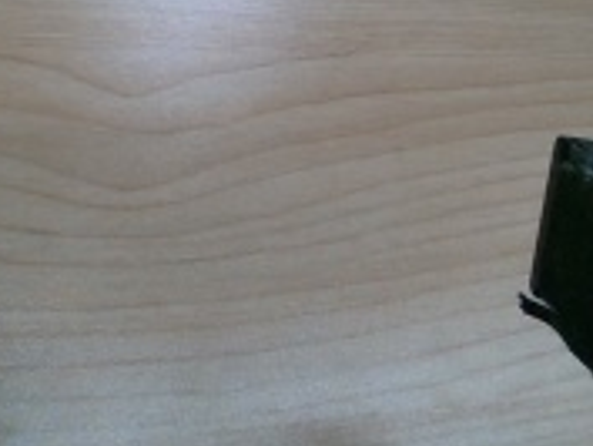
Compute the depth of point (500, 350) in camera coordinates. (Unit: centimetres) Roughly is fine. Just the number.

14

What's the camera depth reading for point (484, 373), in centimetres? Roughly is fine. Just the number.

14

Quick check: how far is point (484, 373) from point (316, 196), in centimetres? Roughly is fine. Just the number.

4

Let me know the depth of point (453, 152). (Unit: centimetres) Roughly is fine. Just the number.

17

How far away from the viewer does point (333, 410) sit, in centimetres? Roughly is fine. Just the number.

13

What's the distance to point (316, 196) from the camera position, in centimetres? Roughly is fine. Just the number.

15

Could you estimate how far point (380, 233) is from the camera, in centimetres? Roughly is fine. Just the number.

15

Camera-to-point (386, 440) range, in centimetres? Roughly is fine. Just the number.

13

